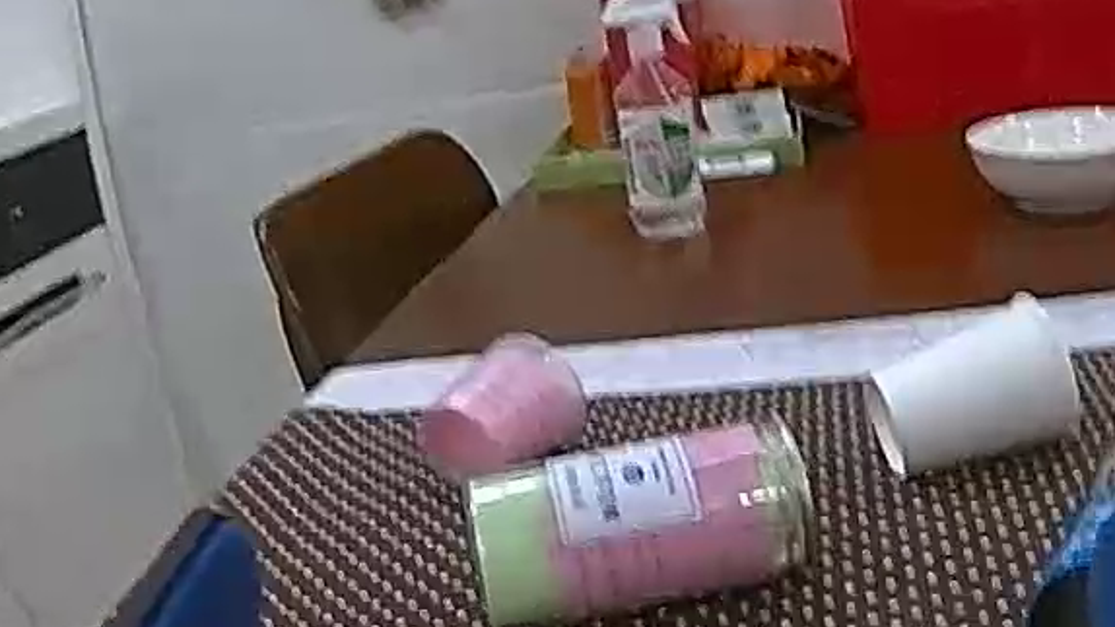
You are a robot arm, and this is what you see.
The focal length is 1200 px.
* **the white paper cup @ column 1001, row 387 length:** 98 mm
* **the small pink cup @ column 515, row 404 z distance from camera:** 601 mm
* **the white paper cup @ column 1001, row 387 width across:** 61 mm
